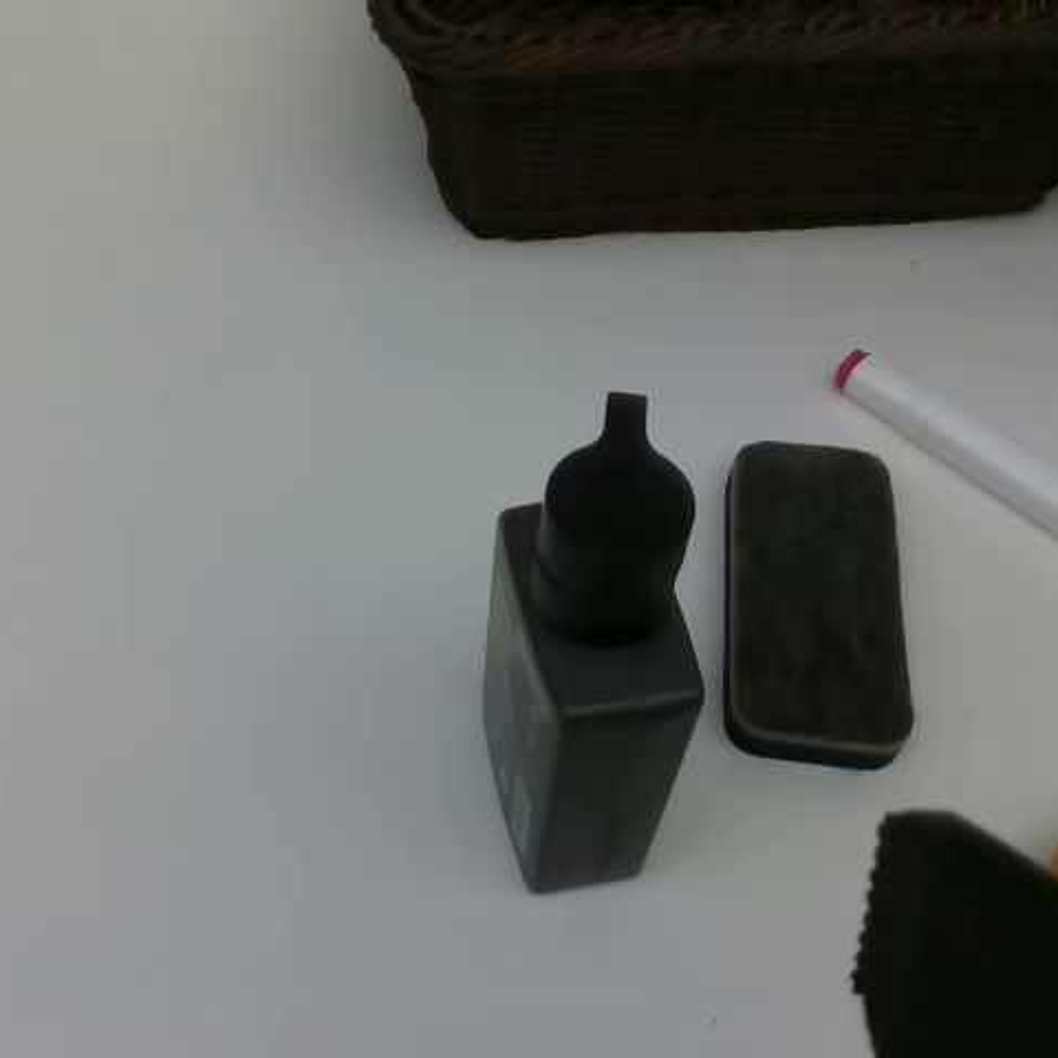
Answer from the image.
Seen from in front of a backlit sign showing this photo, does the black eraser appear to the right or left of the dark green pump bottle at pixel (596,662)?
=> Right
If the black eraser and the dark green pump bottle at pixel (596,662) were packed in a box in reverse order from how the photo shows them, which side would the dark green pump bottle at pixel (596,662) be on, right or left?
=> Right
